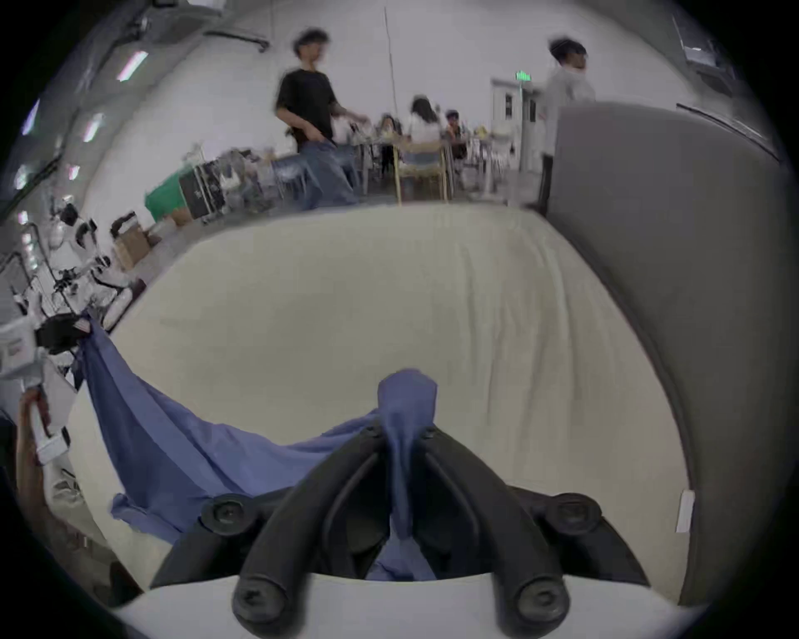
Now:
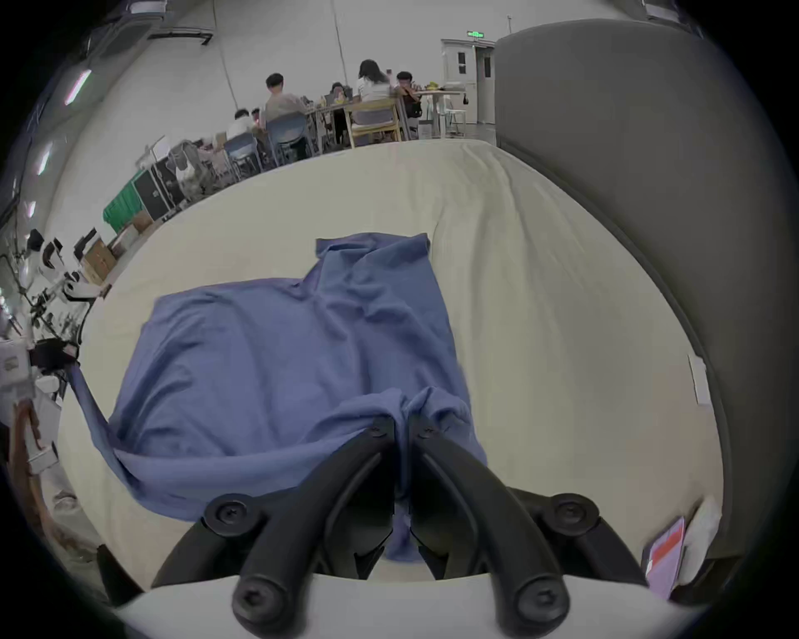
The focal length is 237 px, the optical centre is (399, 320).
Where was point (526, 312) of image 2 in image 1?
[557, 460]
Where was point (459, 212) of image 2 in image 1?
[515, 332]
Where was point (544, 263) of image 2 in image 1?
[583, 404]
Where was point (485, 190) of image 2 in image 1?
[539, 298]
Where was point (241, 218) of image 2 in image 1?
[289, 275]
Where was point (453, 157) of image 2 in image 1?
[508, 240]
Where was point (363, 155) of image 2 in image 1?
[416, 218]
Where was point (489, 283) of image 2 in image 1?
[533, 429]
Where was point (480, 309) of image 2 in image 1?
[521, 457]
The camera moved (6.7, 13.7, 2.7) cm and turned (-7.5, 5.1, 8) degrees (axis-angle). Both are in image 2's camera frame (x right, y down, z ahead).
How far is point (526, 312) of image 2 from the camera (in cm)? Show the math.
Match in image 1: (557, 460)
Lens distortion: too large to triangulate
Depth by eye: about 25.3 cm
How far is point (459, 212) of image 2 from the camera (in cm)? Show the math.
Match in image 1: (515, 332)
Lens distortion: too large to triangulate
Depth by eye: about 39.6 cm
